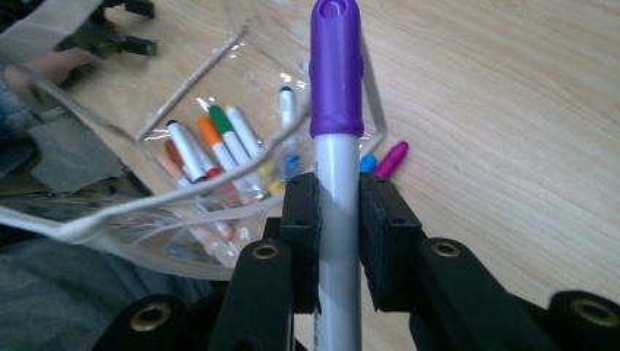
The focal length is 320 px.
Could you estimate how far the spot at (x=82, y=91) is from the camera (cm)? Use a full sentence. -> The depth of the spot at (x=82, y=91) is 45.2 cm.
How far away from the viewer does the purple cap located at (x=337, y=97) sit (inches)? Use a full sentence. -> The purple cap located at (x=337, y=97) appears at a camera distance of 4.2 in.
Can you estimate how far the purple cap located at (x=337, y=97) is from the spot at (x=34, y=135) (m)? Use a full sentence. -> The purple cap located at (x=337, y=97) lies at a distance from the spot at (x=34, y=135) of about 0.526 m.
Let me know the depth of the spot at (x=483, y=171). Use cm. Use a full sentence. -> Seen from the camera, the spot at (x=483, y=171) lies at a depth of 30.3 cm.
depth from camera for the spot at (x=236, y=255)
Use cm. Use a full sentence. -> The range from the camera to the spot at (x=236, y=255) is 32.5 cm.
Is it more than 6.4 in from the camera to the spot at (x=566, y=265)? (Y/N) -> Y
